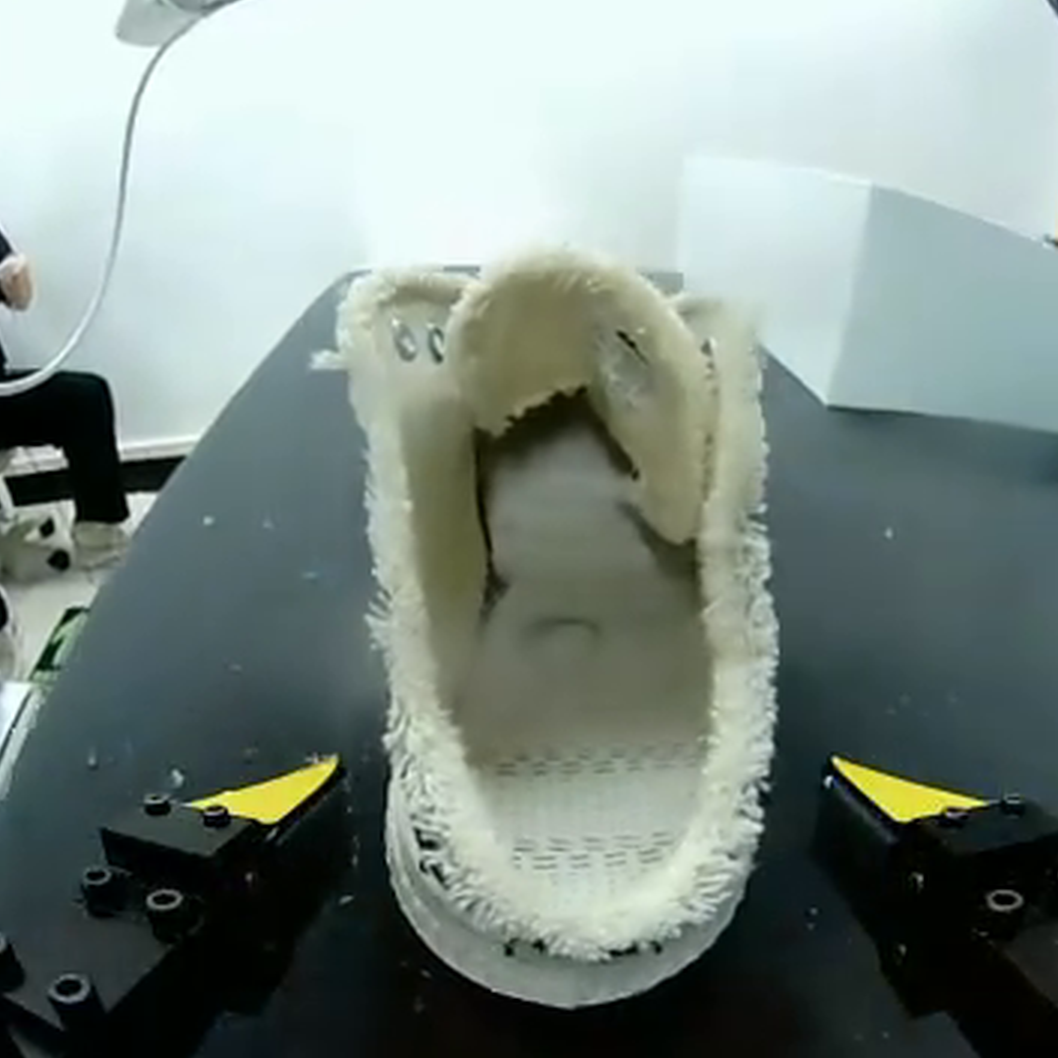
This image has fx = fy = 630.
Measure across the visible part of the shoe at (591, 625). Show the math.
True span ≈ 7.1 cm
Edge pixels: (383, 649), (770, 606)
Apparent span = √((770 − 383)² + (649 − 606)²) = 389 px
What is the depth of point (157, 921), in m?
0.052
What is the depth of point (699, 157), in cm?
53.1
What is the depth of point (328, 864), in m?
0.094
